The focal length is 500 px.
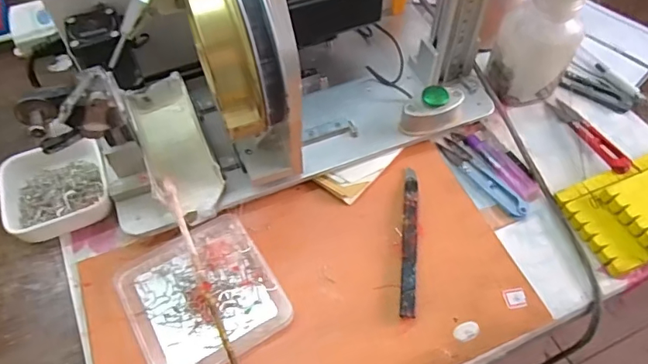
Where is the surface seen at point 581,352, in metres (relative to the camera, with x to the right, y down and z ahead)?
(0.526, 0.349, 1.012)

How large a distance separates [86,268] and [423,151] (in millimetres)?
307

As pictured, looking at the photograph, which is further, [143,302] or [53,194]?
[53,194]

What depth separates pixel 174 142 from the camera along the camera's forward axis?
43.3 centimetres

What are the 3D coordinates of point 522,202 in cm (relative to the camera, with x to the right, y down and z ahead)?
(16.8, 1.7, 42.1)

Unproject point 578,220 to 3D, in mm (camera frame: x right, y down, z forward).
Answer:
(209, 32, 407)

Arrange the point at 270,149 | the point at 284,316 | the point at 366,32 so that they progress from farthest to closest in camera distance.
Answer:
1. the point at 366,32
2. the point at 270,149
3. the point at 284,316

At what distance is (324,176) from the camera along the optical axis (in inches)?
17.16

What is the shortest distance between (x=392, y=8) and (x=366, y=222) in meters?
0.253

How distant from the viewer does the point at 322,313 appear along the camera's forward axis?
1.221 feet

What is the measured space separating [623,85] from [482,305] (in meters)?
0.286

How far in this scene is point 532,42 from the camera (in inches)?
17.10

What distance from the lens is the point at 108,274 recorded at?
39.3 centimetres

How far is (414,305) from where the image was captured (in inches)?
14.49

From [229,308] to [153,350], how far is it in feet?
0.196

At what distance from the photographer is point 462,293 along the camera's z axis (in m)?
0.382

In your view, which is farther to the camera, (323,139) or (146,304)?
(323,139)

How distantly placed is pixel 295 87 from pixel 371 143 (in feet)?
0.475

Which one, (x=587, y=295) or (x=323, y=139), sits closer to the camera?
(x=587, y=295)

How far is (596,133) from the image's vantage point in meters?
0.455

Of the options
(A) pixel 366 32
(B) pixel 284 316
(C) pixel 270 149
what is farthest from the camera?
(A) pixel 366 32

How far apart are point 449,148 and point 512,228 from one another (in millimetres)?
95

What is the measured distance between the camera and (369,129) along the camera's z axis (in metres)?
0.453
